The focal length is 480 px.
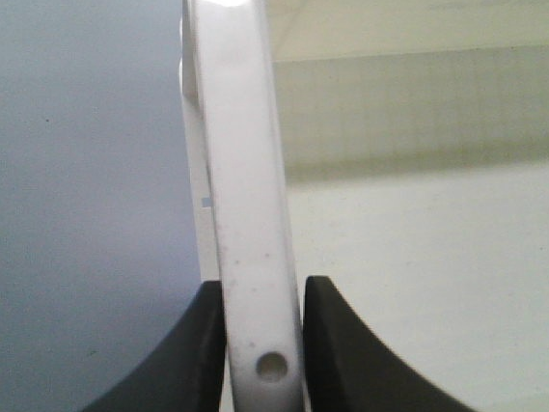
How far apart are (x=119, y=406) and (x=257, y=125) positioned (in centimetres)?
5.7

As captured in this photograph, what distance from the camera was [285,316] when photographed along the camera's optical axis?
0.094 m

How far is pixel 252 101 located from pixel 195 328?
46mm

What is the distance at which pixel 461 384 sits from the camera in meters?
0.329

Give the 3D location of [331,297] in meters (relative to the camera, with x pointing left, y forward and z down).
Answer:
(-0.012, 0.104, 0.020)

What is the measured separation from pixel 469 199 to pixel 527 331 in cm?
10.0

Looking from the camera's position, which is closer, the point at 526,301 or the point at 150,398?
the point at 150,398

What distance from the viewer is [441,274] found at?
0.332 metres

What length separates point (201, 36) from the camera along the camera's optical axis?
3.80 inches

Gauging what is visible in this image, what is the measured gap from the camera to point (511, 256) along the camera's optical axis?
343 millimetres

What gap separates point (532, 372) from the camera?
33.9 centimetres

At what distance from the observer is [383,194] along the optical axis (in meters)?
0.331

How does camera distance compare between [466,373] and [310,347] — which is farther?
[466,373]

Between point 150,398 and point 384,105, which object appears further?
point 384,105

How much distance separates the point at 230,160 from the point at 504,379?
1.040 ft

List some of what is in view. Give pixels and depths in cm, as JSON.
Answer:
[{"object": "white bin", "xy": [238, 157], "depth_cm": 9.7}]

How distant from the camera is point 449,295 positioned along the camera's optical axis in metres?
0.331

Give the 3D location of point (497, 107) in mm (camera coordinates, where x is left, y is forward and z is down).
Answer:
(-164, 354, -73)
